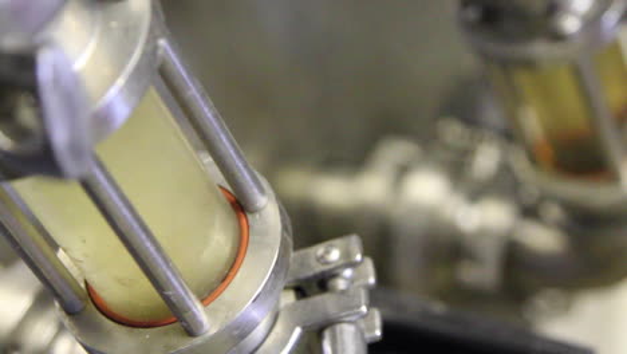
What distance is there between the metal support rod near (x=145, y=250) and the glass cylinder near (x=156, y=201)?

around 1.8 cm

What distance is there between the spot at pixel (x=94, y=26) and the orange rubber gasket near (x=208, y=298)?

around 8.7 cm

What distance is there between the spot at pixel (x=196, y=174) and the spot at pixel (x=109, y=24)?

around 5.6 cm

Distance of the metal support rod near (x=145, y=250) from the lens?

around 27.0 cm

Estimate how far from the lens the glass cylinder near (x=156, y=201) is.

around 28.5 cm

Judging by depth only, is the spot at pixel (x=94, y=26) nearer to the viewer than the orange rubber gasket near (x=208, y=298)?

yes

